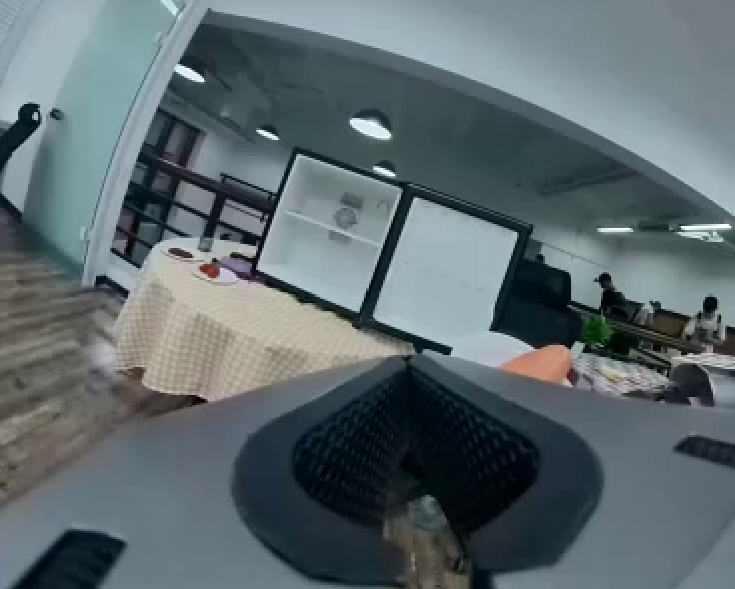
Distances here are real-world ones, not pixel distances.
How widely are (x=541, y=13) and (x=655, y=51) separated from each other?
3.340 feet

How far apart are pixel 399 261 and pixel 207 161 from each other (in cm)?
585.6

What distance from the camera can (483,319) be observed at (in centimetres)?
84.6

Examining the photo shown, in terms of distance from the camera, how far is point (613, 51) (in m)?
1.215

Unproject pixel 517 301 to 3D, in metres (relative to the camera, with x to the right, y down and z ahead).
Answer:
(0.544, 0.045, 1.044)

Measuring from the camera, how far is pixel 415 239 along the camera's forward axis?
838 mm

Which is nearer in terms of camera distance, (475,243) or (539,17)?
(475,243)

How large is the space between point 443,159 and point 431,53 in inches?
129.29

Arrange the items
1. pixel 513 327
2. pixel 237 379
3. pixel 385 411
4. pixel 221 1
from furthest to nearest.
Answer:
1. pixel 221 1
2. pixel 513 327
3. pixel 237 379
4. pixel 385 411

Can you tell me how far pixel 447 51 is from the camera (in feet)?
4.558

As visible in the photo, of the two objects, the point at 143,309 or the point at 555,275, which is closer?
the point at 143,309

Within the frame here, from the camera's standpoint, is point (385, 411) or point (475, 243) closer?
point (385, 411)

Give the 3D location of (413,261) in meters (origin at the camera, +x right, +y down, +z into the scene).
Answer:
(0.129, -0.091, 0.851)

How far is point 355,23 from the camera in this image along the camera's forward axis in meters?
1.408

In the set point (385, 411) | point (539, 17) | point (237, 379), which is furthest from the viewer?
point (539, 17)

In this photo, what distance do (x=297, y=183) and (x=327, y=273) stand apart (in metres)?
0.354

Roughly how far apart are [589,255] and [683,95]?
3.814 meters

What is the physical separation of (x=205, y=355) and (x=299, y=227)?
23.58 inches

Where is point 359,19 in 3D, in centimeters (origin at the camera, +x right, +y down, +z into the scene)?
(-10.9, -170.0, 140.0)

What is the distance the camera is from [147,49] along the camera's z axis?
1313 mm

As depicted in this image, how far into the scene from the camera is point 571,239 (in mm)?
4567

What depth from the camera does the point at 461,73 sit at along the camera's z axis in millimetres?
1408

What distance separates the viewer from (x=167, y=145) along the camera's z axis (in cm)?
497.3
